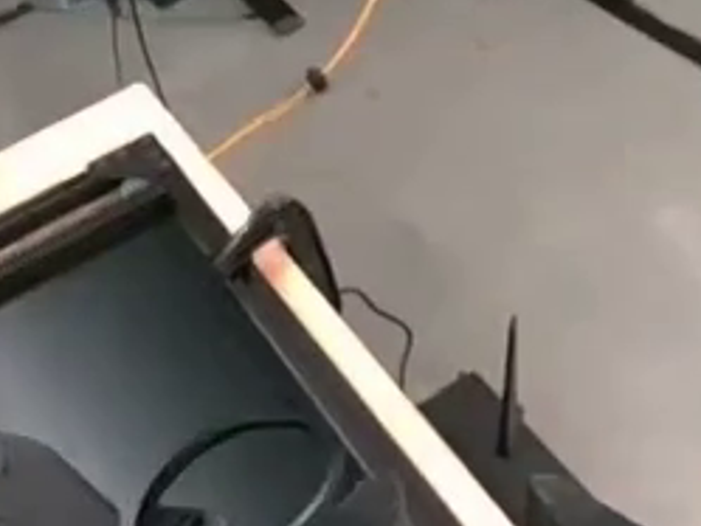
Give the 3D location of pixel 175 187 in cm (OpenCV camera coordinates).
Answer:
(-13.9, -5.9, 74.7)

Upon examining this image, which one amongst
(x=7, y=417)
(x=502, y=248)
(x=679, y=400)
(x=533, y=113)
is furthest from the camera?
(x=533, y=113)

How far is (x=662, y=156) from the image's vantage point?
1.935 metres

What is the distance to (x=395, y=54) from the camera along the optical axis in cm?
239.3

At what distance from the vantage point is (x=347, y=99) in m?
2.297

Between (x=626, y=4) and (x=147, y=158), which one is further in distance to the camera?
(x=626, y=4)

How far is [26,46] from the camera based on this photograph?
2.809 metres

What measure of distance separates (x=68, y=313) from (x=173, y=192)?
5.09 inches

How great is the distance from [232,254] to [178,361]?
3.35 inches

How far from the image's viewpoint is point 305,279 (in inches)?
25.32

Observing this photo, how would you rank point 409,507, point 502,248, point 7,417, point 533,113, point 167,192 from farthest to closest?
point 533,113 → point 502,248 → point 167,192 → point 7,417 → point 409,507

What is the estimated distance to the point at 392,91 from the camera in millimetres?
2279

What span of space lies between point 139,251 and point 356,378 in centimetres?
24.2

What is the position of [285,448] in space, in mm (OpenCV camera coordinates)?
(-40, 116, 560)

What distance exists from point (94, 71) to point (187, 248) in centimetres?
206.8

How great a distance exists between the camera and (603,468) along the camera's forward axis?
143.5 centimetres

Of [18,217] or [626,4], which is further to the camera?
[626,4]

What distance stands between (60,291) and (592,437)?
3.377 feet

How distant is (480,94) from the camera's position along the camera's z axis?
2210 mm

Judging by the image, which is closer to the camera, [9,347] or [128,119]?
[9,347]

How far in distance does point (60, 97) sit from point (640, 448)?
72.63 inches

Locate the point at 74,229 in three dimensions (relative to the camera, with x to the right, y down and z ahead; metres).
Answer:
(-0.217, -0.025, 0.737)

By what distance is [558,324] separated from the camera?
65.53 inches
